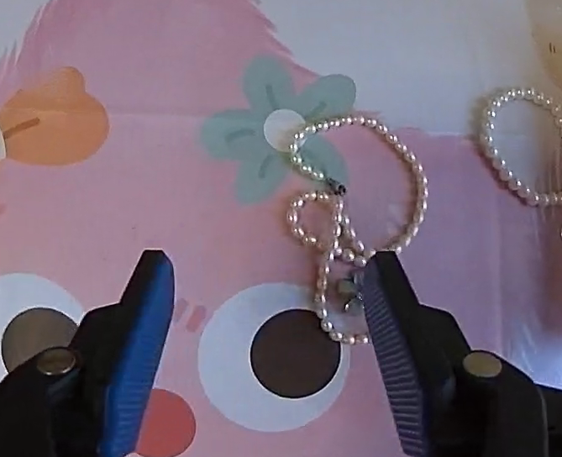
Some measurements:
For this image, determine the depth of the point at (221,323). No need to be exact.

226 millimetres

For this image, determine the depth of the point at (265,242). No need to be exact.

234 millimetres

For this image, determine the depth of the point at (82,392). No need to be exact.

76 millimetres

